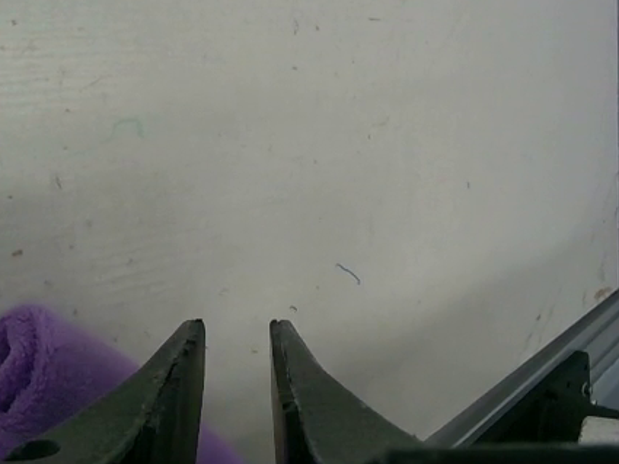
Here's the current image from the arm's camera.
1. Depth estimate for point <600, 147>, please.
Approx. 579 mm.
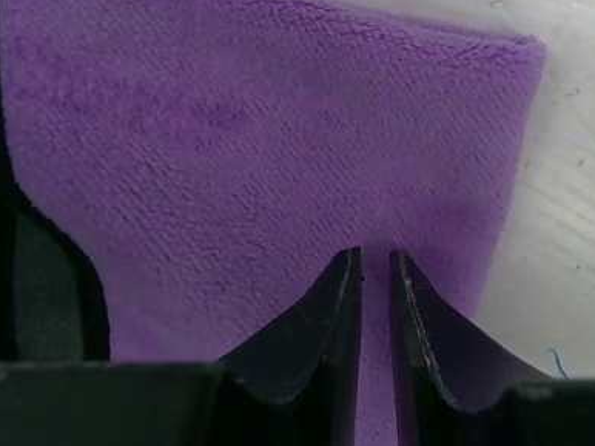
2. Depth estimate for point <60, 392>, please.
Approx. 36 mm.
